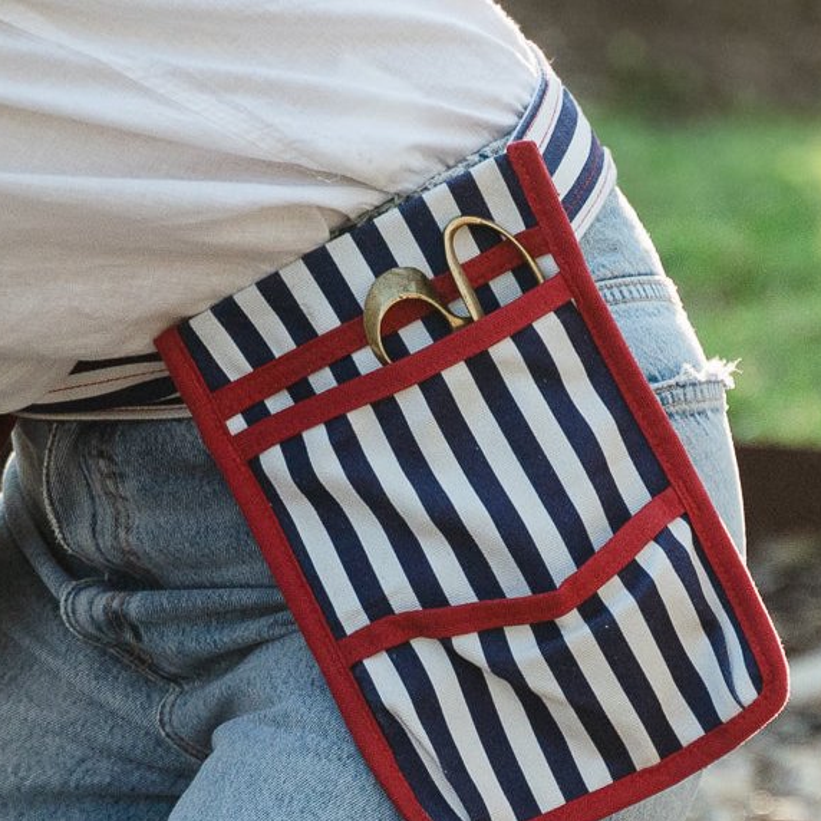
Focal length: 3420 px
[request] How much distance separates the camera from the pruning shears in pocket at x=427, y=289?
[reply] 1.48 metres
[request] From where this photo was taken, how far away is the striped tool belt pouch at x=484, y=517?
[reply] 1.47 metres
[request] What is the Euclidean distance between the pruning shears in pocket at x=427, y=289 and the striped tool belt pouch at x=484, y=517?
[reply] 0.10 metres
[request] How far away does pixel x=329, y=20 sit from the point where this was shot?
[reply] 1.46 metres
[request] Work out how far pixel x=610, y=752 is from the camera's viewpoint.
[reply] 1.49 metres
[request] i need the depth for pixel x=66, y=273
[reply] 1.47 metres
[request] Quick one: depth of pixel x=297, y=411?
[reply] 1.48 metres
